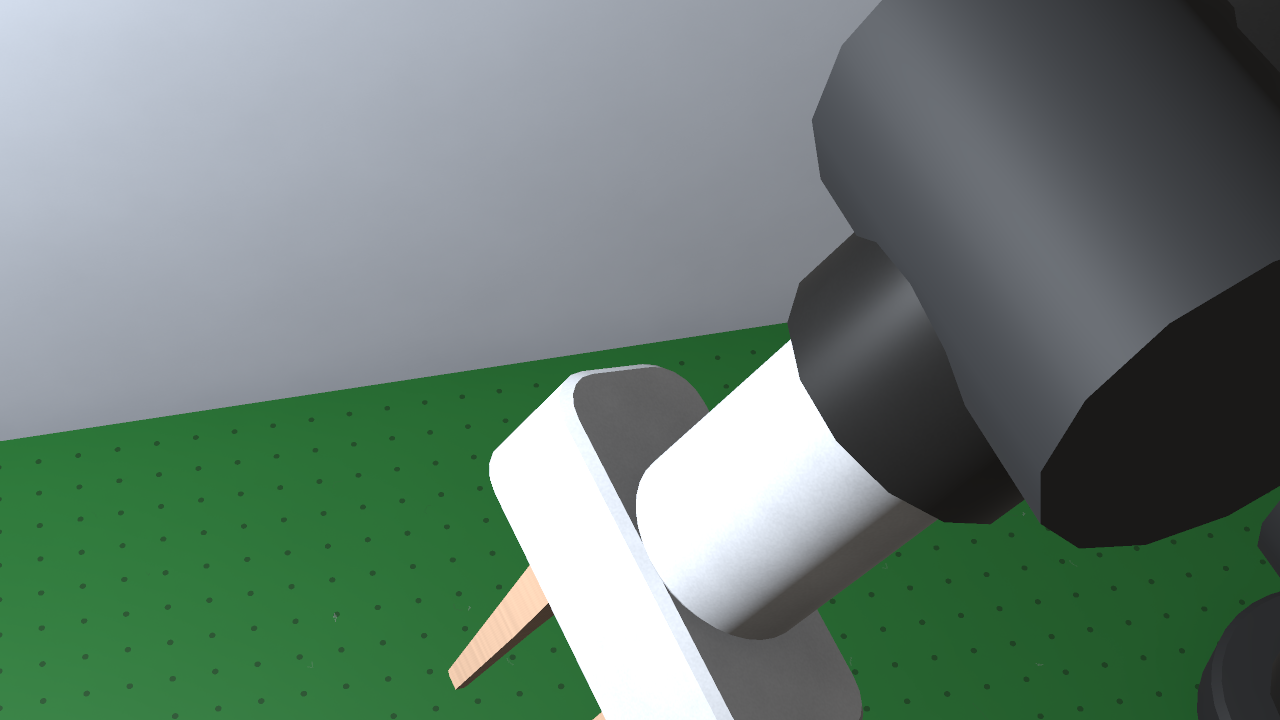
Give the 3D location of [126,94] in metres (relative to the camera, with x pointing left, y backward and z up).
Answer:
(0.234, -0.853, 0.121)

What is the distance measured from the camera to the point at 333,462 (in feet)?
3.353

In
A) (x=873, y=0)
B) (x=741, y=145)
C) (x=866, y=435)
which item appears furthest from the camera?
(x=741, y=145)

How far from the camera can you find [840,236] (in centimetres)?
104.0

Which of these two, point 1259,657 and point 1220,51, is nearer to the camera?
point 1220,51

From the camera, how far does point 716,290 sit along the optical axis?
1.054 m

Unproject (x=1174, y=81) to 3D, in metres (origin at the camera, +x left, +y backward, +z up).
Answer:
(-0.109, -0.381, 0.057)

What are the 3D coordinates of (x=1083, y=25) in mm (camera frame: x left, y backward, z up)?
(-92, -391, 70)

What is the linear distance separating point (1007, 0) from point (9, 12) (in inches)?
21.20

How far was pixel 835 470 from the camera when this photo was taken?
1.474 ft

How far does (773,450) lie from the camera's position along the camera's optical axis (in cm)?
45.9

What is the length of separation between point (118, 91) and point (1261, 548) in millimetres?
561

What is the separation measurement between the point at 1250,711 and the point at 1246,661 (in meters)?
0.027

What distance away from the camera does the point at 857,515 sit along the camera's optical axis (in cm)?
45.5

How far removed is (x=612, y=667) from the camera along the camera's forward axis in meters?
0.505

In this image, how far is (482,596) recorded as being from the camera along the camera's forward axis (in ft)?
3.190

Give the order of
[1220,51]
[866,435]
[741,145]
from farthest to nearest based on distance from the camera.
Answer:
[741,145] → [866,435] → [1220,51]

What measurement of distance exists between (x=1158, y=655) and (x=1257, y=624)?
0.054 metres

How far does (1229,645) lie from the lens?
0.925m

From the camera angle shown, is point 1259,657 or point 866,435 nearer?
point 866,435

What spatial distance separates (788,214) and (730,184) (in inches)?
1.80

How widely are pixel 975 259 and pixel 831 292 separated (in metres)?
0.056
